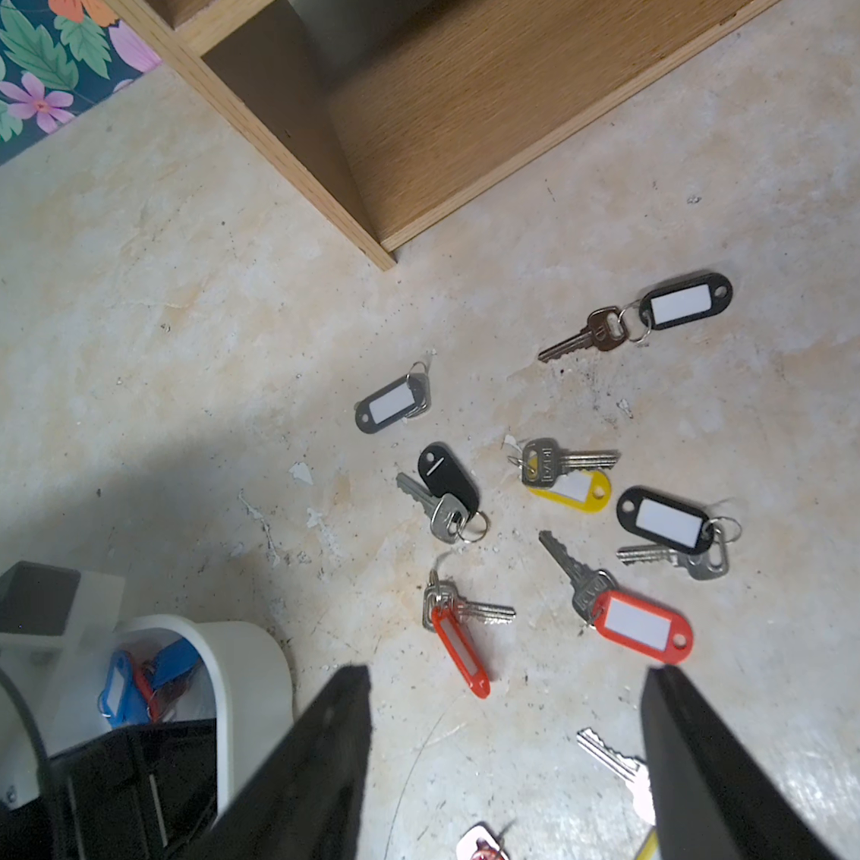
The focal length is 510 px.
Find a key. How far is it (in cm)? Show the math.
Location: (546, 460)
Endpoints: (521, 463), (615, 463)
Span in the image = 615 - 521 = 94 px
True span ~ 5.2 cm
Distance = focal length * true span / span in the image = 510 * 5.2 / 94 = 28.2 cm
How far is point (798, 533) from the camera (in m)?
0.244
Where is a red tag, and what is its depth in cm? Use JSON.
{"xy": [632, 621], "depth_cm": 25.3}
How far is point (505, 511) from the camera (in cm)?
28.7
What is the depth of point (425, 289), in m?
0.337
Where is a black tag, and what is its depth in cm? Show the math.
Location: (445, 479)
Endpoints: (423, 450), (473, 515)
Span in the image = sqrt((473 - 423)**2 + (515 - 450)**2) = 82 px
True span ~ 4.8 cm
Distance = focal length * true span / span in the image = 510 * 4.8 / 82 = 29.9 cm
